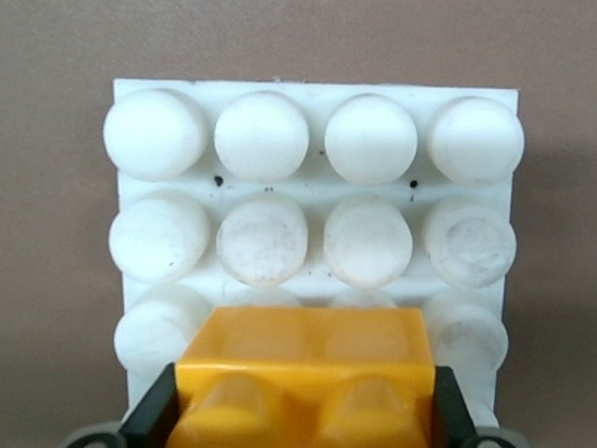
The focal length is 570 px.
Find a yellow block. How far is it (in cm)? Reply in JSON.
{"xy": [292, 393], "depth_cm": 13.3}
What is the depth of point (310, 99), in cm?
17.6
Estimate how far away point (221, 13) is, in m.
0.177
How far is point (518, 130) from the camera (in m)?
0.160
